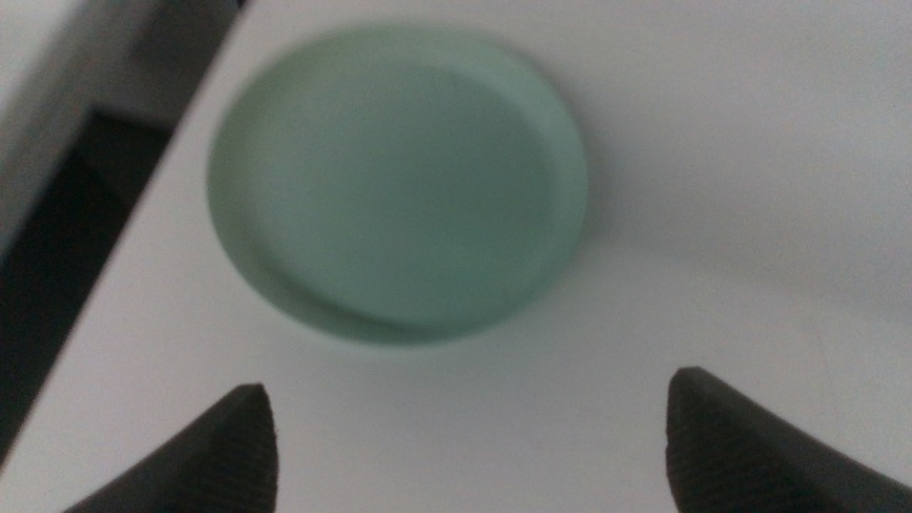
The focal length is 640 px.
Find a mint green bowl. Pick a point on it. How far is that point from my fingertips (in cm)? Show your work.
Where the fingertips would meet: pixel (476, 424), depth ~ 11.9 cm
Mint green bowl: pixel (396, 163), depth ~ 34.3 cm
Ahead = object depth - fingertip depth = 34.3 - 11.9 = 22.4 cm
Right of the fingertips ~ -3.5 cm
Down from the fingertips ~ -8.1 cm
Straight-line distance = sqrt(ahead**2 + right**2 + down**2) = sqrt(22.4**2 + (-3.5)**2 + (-8.1)**2) = 24.1 cm
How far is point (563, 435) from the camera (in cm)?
29.5
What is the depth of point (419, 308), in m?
0.311
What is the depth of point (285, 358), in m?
0.295
